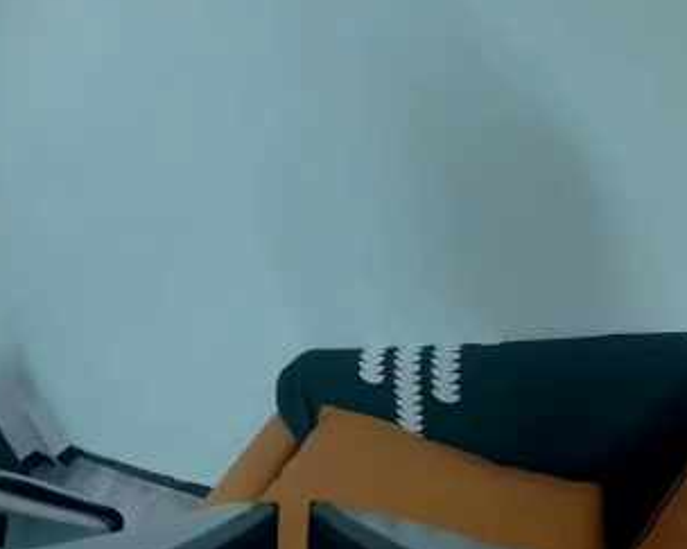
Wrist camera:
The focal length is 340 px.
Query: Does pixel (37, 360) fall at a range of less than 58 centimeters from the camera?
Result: no
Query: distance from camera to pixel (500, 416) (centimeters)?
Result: Its depth is about 51.7 centimeters.
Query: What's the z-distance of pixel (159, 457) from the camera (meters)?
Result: It's about 1.038 meters away.
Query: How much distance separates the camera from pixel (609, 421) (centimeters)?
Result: Somewhere near 45.4 centimeters.
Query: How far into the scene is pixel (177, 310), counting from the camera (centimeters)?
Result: Maybe 79.0 centimeters.
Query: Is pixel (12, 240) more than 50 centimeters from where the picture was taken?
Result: yes
